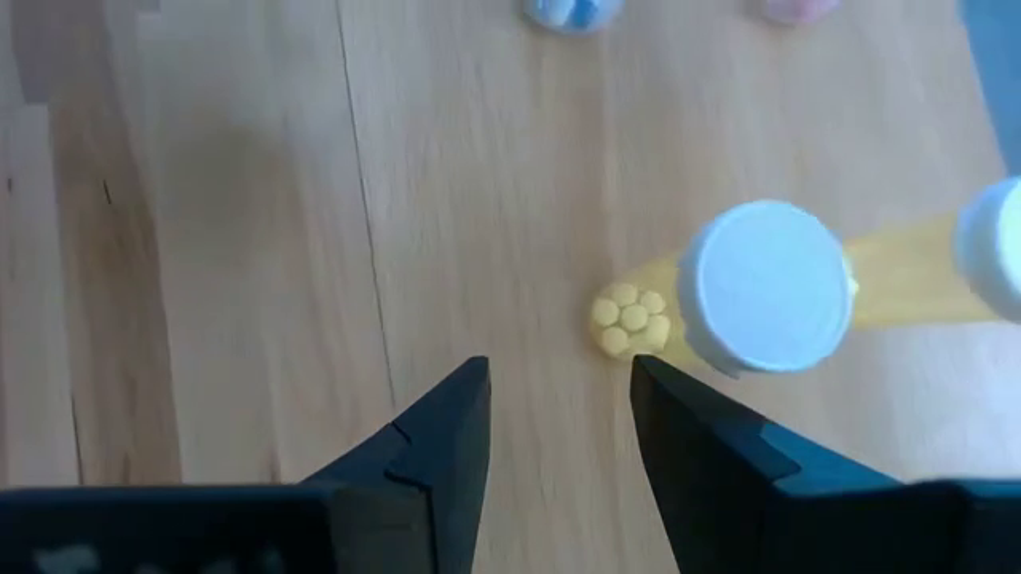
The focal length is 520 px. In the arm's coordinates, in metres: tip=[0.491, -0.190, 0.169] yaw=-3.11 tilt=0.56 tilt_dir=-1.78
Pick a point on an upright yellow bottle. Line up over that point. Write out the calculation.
Upright yellow bottle: at (766, 290)
Where the gripper would land: (550, 377)
Gap right in the image ≈ 0.021 m
Gap up in the image ≈ 0.011 m
Image right, in the arm's axes = (cos(yaw), sin(yaw)) = (cos(-3.11), sin(-3.11)) = (-1.000, -0.032)
Image up, in the arm's axes = (-sin(yaw), cos(yaw)) = (0.032, -1.000)
Move = gap right · image right + gap up · image up = 0.021 · (-1.000, -0.032) + 0.011 · (0.032, -1.000) = (-0.021, -0.012) m
Target = tip + move = (0.491, -0.190) + (-0.021, -0.012) = (0.470, -0.202) m
Length of the move = √((-0.021)² + (-0.012)²) = 0.024 m
Lined up to begin with (within 0.02 m)? 0.024 ≥ 0.02, so no
